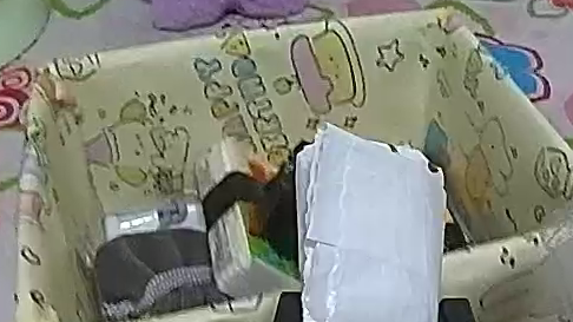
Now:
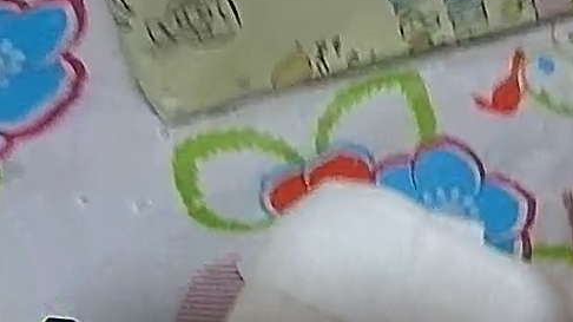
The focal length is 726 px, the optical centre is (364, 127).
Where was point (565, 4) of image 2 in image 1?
out of view
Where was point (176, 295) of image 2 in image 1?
out of view
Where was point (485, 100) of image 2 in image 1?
out of view
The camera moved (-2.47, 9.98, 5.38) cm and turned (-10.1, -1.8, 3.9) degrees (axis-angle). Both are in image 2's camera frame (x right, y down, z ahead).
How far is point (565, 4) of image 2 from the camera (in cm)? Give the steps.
Same point in image 1: out of view, so can't triangulate
Estimated depth ≈ 22.3 cm
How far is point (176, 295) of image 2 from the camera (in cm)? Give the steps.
Same point in image 1: out of view, so can't triangulate
Estimated depth ≈ 16.9 cm
